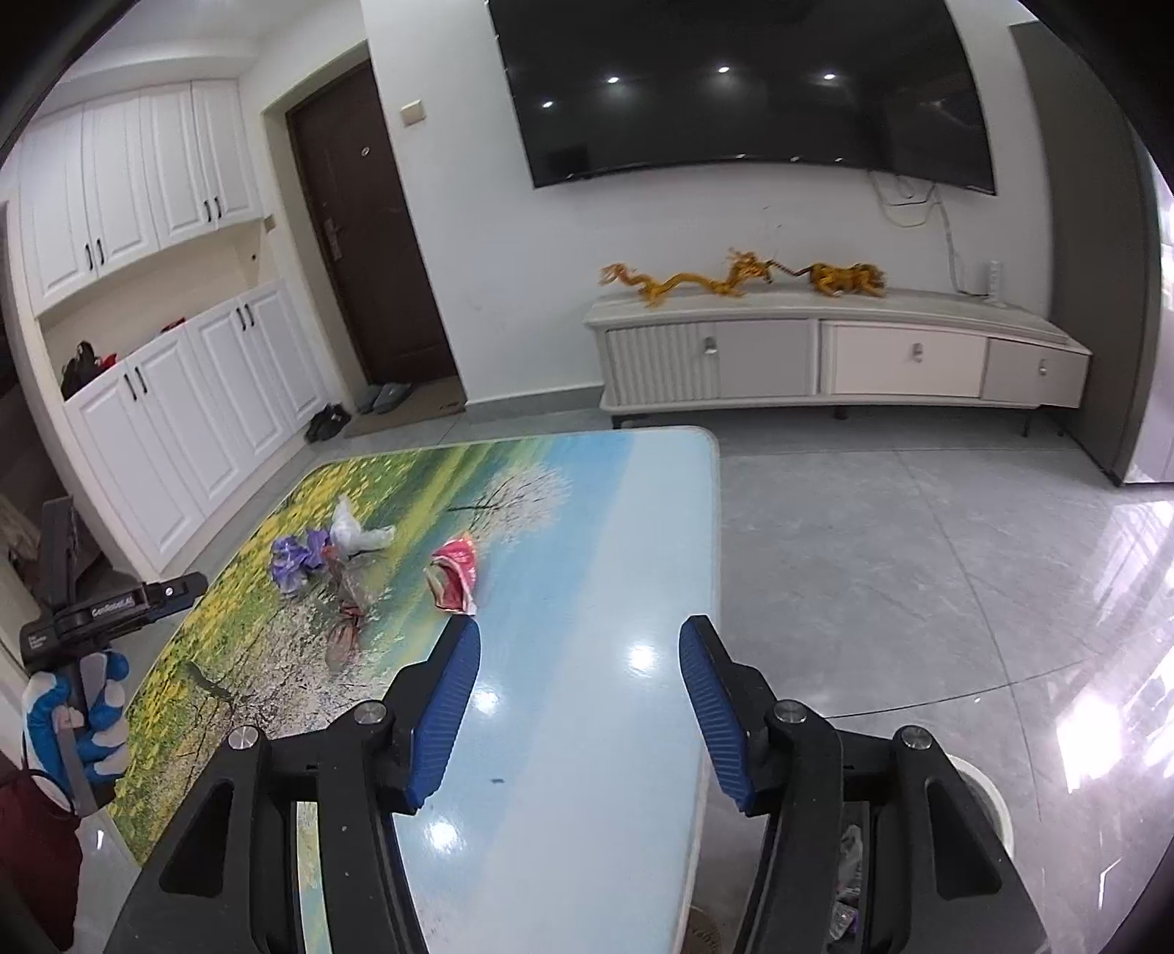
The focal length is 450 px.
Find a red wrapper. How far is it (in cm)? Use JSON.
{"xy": [450, 574], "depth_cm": 32.6}
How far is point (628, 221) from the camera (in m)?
1.189
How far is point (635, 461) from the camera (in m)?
0.434
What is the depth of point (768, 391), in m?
1.173
